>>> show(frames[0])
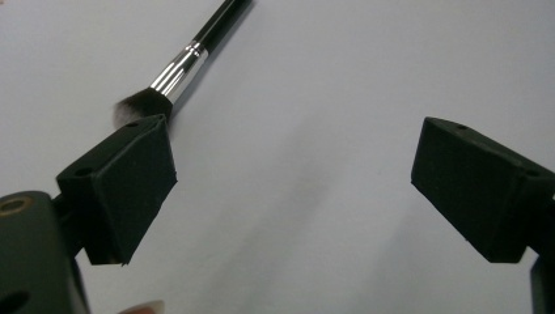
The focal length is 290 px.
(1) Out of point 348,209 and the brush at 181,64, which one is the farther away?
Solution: the brush at 181,64
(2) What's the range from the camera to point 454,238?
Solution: 6.7 inches
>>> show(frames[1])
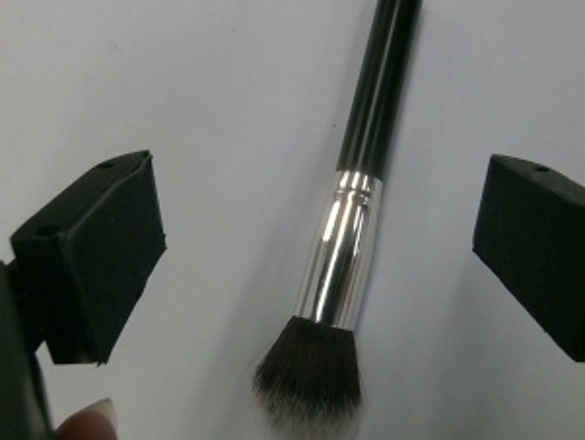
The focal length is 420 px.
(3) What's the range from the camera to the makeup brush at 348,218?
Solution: 5.5 inches
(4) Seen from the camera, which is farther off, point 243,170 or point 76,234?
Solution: point 243,170
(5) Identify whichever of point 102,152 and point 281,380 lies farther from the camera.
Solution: point 102,152
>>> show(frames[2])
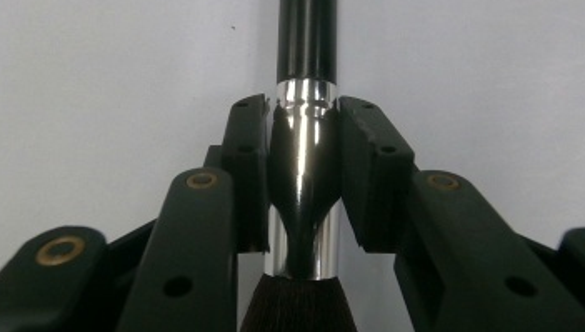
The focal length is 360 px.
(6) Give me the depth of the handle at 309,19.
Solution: 3.6 inches
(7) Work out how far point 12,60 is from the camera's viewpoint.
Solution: 4.3 inches
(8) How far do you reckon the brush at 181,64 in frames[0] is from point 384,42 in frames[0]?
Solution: 6.3 inches
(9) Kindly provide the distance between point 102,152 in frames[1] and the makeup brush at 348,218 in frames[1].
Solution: 4.3 inches
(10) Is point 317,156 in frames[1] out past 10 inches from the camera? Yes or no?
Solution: no
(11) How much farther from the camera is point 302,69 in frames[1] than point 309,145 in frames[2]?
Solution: 2.9 inches
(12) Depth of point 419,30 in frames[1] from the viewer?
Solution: 6.4 inches
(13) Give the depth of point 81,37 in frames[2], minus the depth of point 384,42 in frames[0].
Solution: -4.6 inches
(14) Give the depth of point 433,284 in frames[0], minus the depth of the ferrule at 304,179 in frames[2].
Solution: 2.7 inches
